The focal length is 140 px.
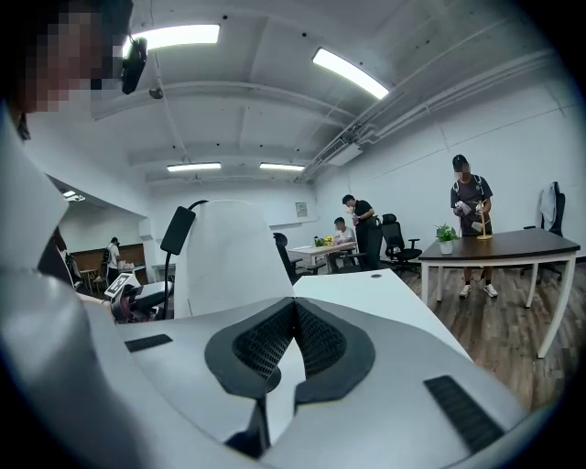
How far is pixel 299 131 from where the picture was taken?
2.843 metres

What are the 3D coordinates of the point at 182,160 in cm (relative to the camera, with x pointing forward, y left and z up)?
(254.9, 262.4, 164.2)

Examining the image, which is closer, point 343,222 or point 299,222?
point 343,222

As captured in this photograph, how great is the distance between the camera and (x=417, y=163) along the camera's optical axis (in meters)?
1.981

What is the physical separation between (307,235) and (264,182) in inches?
92.44

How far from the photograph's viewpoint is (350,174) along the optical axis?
3523mm

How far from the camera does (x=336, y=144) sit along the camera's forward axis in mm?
2767

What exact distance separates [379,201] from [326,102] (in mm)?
2367

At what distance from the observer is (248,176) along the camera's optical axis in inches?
156.50

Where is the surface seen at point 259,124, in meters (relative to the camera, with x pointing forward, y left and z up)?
(2.457, 0.730, 2.231)

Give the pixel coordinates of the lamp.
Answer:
[178,230]

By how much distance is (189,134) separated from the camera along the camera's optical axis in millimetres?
2188

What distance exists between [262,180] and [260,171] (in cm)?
39.5

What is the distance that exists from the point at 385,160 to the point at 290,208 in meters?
3.129

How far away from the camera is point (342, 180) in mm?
3793

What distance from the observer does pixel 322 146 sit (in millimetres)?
3456

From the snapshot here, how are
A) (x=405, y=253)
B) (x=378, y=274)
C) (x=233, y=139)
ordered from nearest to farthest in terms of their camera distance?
1. (x=378, y=274)
2. (x=405, y=253)
3. (x=233, y=139)

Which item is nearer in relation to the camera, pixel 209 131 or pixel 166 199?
pixel 209 131
